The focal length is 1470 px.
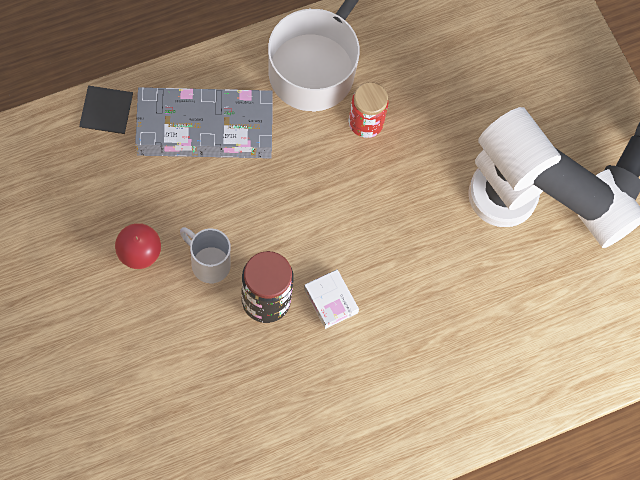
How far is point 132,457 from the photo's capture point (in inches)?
99.87

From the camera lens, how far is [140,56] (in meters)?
3.779

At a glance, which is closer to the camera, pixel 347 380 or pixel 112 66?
pixel 347 380

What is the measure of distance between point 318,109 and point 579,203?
0.528 m

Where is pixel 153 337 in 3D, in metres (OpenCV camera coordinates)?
(-0.296, 0.174, 2.613)

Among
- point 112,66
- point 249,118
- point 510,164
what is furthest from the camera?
point 112,66

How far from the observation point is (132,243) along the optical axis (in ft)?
8.505

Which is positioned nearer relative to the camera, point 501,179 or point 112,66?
point 501,179

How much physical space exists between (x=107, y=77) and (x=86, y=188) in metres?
0.229

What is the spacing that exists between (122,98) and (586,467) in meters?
1.467

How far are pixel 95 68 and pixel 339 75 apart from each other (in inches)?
44.85

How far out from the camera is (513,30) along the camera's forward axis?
2867 mm

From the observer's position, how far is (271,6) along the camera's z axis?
385.0 cm

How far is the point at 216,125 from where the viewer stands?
8.876ft

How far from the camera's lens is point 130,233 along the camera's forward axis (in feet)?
8.529

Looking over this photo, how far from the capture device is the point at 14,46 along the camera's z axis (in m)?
3.769

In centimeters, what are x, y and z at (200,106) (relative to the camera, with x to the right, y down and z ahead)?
(-22.1, -24.7, 271.7)
